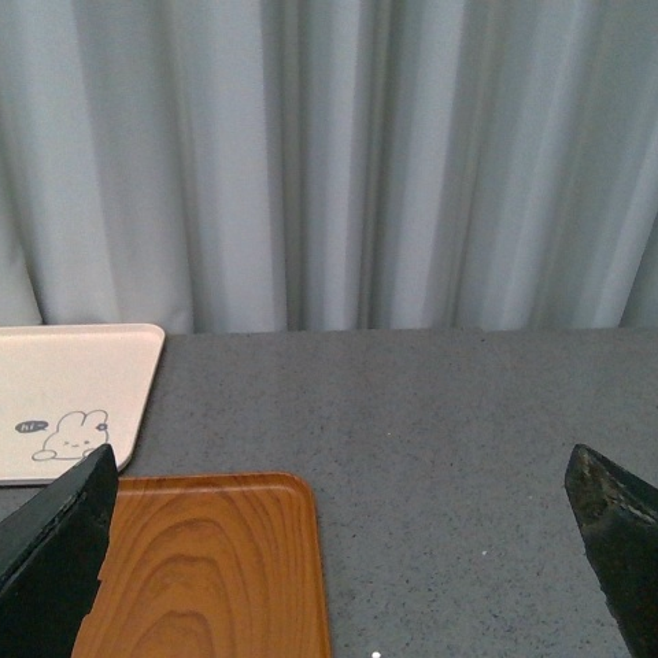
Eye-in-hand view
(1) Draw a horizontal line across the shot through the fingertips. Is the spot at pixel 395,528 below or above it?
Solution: below
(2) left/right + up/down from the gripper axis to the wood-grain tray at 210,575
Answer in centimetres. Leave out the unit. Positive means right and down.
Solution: -6, 28
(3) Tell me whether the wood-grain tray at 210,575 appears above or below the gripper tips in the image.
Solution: below
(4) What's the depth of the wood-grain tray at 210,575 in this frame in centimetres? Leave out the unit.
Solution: 40
